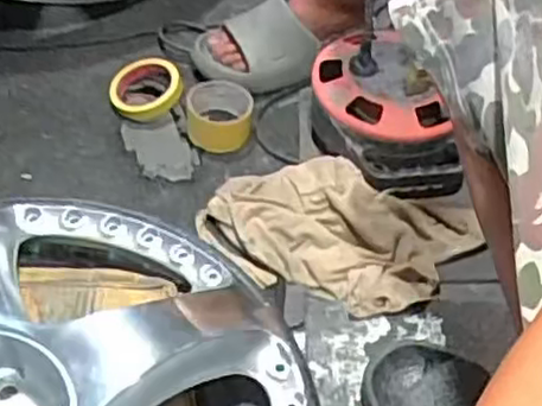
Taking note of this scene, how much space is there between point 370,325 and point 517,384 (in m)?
0.479

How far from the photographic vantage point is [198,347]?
0.551 meters

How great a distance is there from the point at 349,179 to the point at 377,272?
0.123 meters

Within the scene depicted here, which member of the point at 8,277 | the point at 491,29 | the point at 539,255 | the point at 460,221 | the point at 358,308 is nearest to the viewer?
the point at 539,255

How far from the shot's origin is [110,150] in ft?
3.378

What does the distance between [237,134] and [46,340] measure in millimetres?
504

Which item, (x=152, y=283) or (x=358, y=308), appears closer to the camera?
(x=152, y=283)

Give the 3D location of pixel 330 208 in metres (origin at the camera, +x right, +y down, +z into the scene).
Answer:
(0.068, 0.006, 0.899)

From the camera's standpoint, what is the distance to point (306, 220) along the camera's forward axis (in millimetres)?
891

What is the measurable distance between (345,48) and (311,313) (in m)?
0.343

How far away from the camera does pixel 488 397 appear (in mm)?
360

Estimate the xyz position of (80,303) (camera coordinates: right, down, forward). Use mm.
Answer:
(-144, 76, 628)

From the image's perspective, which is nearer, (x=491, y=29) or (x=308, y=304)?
(x=491, y=29)

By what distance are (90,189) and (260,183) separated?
20.9 cm

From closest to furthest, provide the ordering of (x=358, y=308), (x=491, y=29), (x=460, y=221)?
(x=491, y=29)
(x=358, y=308)
(x=460, y=221)

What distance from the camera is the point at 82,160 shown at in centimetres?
102.3

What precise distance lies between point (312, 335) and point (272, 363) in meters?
0.247

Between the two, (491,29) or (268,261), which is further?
(268,261)

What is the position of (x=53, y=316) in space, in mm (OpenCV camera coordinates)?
(-162, 84, 622)

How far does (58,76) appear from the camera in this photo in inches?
45.13

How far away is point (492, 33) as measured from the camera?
512mm

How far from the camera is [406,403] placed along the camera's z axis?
0.717 m

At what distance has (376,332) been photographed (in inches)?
32.58
